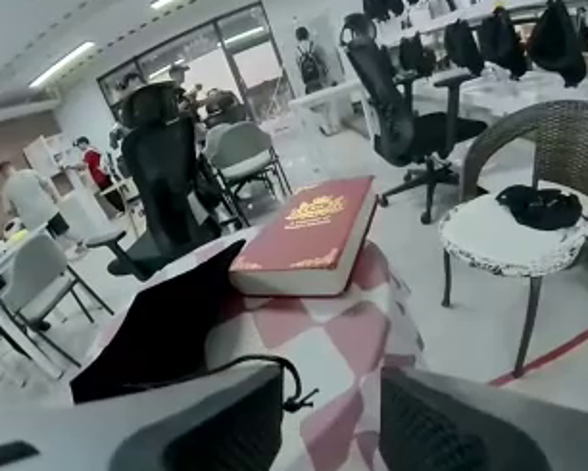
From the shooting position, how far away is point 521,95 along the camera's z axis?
901 mm

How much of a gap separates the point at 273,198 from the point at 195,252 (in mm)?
2132

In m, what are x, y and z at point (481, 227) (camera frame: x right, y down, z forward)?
(0.507, -0.019, 0.688)

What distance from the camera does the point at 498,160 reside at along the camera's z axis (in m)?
1.499

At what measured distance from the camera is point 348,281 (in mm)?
356

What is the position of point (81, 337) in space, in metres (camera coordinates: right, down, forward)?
(-1.582, 0.750, 1.872)

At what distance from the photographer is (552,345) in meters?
0.685

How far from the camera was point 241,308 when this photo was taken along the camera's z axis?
1.302 feet

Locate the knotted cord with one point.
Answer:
[298, 398]

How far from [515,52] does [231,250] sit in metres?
1.102

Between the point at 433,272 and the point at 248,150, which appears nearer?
the point at 433,272

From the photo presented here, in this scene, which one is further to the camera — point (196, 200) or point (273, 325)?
point (196, 200)

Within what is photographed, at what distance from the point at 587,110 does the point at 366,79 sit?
3.761ft

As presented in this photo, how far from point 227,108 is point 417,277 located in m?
3.026

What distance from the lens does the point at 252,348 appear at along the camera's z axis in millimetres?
330

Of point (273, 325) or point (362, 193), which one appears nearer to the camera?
point (273, 325)

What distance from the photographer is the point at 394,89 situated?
124.6cm

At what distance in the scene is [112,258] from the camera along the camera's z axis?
3141mm
